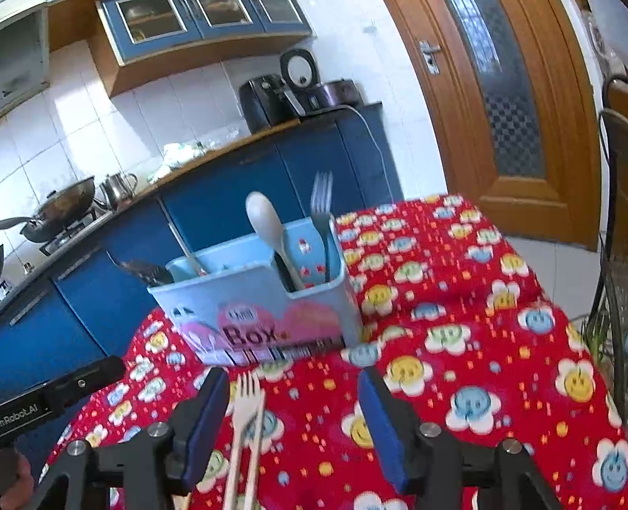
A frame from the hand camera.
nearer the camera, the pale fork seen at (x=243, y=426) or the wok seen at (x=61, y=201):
The pale fork
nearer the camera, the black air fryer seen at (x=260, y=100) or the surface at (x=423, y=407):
The surface at (x=423, y=407)
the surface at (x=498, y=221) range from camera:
1314 mm
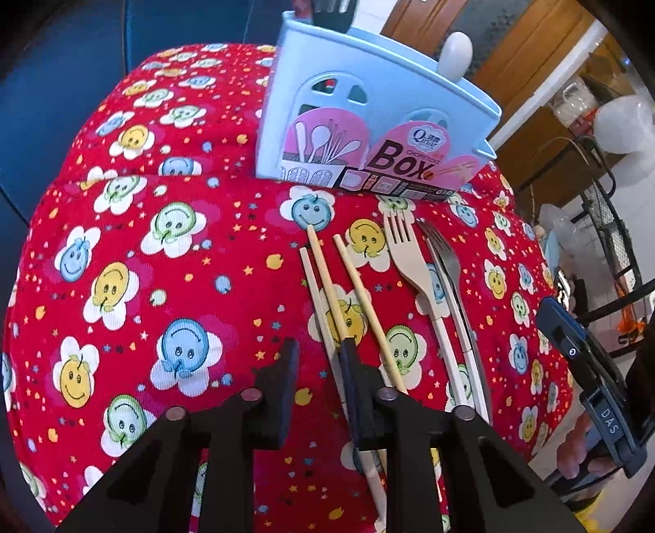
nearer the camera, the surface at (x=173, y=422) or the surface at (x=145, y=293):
The surface at (x=173, y=422)
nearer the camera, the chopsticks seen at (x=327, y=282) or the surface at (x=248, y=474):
The surface at (x=248, y=474)
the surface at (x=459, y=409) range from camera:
65 mm
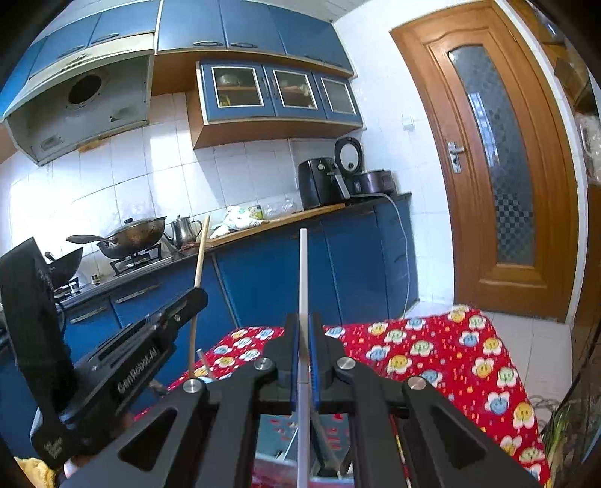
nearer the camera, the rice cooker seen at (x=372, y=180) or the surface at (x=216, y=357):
The surface at (x=216, y=357)
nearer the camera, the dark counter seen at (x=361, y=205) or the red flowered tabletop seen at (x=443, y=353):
The red flowered tabletop
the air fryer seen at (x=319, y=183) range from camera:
1181 mm
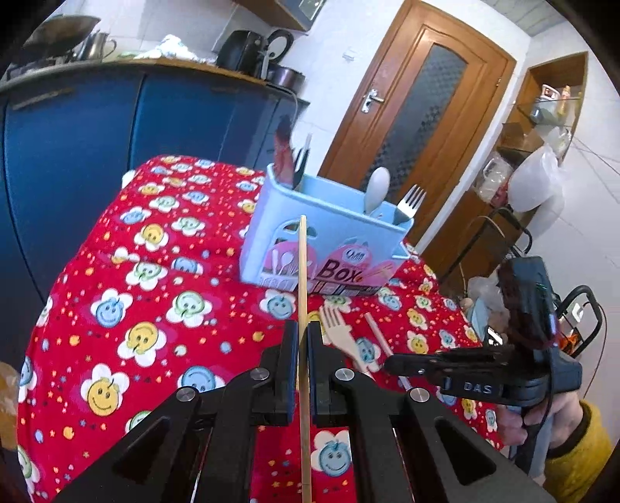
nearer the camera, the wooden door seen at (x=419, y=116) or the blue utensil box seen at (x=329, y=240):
The blue utensil box
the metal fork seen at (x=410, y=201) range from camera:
285 mm
